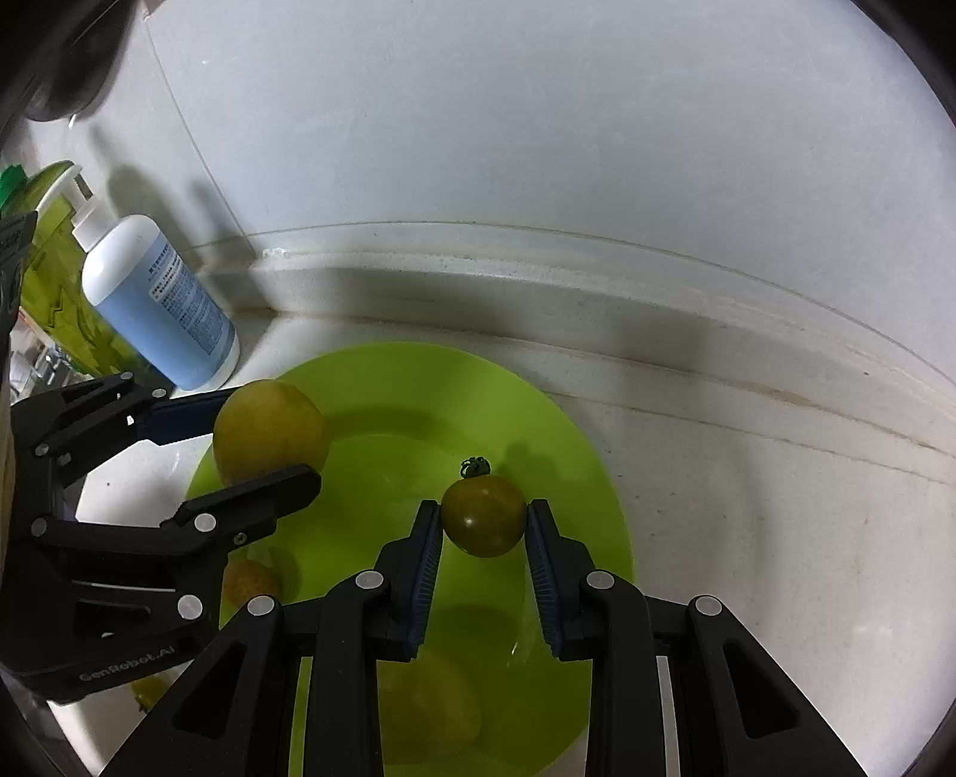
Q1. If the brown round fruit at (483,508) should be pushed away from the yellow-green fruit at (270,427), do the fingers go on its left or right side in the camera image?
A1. Left

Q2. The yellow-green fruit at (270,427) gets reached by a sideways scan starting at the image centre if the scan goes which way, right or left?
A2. Left

